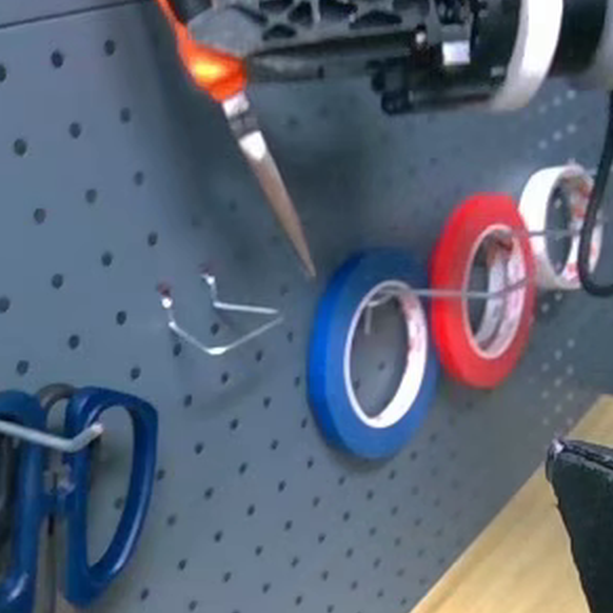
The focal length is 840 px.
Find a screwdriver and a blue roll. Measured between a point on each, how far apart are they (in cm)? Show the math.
Screwdriver: pixel (226, 76), depth ≈ 27.7 cm
Blue roll: pixel (376, 277), depth ≈ 41.8 cm
Difference across the image ≈ 9.4 cm
Depth difference = 41.8 − 27.7 = 14.1 cm
Distance = √(difference across the image² + depth difference²) = √(9.4² + 14.1²) = 16.9 cm
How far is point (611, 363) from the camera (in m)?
0.73
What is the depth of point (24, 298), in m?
0.30
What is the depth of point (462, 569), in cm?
53.8
